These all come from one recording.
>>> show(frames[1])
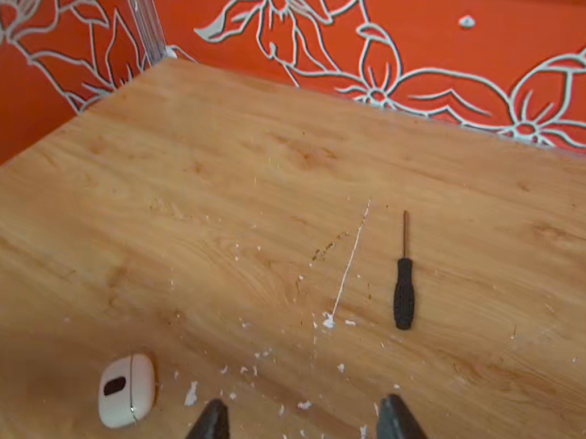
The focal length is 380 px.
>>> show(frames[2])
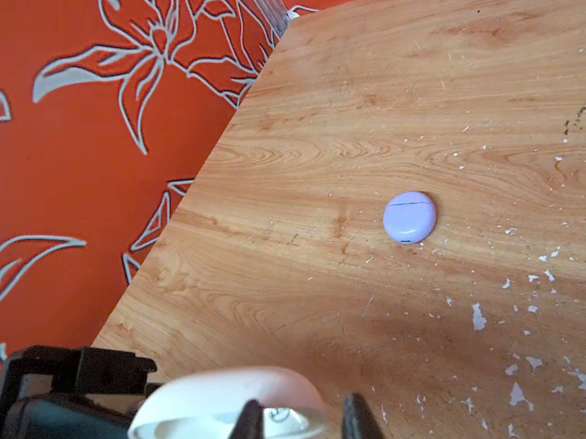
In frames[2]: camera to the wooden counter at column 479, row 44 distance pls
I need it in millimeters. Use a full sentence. The camera is separated from the wooden counter at column 479, row 44 by 456 mm.
